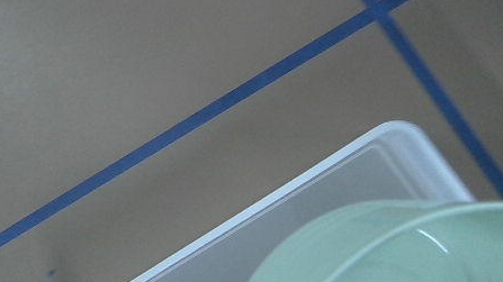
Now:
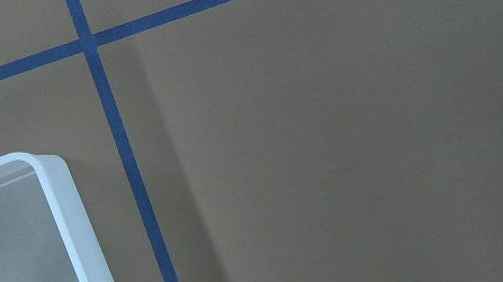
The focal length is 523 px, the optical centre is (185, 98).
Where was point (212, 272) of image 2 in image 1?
out of view
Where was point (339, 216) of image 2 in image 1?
out of view
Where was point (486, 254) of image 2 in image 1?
out of view
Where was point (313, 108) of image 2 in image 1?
out of view
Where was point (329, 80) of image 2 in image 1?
out of view
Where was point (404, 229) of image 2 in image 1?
out of view
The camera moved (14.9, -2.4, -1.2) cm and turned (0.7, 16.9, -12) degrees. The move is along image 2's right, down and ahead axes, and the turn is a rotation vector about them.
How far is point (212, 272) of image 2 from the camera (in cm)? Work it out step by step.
Same point in image 1: out of view, so can't triangulate
Estimated depth: about 38.8 cm
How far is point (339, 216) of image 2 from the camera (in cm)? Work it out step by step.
Same point in image 1: out of view, so can't triangulate
Estimated depth: about 39.2 cm
